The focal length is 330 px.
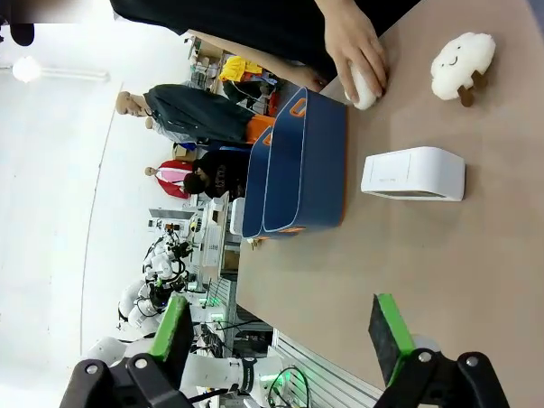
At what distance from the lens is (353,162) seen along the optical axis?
1.945 feet

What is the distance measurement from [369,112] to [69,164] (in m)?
5.24

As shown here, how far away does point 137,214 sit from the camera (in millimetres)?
5258

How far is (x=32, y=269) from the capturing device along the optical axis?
4.01 metres

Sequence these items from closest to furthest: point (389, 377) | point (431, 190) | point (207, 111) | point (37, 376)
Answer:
point (389, 377) < point (431, 190) < point (207, 111) < point (37, 376)

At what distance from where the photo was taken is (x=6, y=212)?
152.86 inches

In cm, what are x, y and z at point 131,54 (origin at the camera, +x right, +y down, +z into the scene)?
(-220.5, -236.6, 444.1)

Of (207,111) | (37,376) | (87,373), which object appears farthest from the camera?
(37,376)

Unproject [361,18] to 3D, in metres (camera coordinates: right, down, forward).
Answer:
(0.153, -0.319, 0.484)

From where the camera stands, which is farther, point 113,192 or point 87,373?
point 113,192

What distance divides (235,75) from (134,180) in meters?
2.49

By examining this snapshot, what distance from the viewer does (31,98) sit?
4.18 metres

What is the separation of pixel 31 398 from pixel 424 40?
6.10 m

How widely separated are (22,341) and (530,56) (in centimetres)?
591.3

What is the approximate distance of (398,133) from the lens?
18.55 inches

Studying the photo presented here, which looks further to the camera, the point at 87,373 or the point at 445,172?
the point at 445,172

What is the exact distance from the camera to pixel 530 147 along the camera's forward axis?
9.82 inches

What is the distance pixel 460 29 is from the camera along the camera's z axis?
34.7 centimetres

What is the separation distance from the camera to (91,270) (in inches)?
185.47

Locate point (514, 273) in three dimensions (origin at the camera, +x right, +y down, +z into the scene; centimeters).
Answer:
(23.9, 6.7, 25.2)

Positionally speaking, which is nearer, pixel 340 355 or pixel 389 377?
pixel 389 377

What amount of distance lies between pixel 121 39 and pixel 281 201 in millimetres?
4830

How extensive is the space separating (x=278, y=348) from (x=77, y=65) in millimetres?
5248
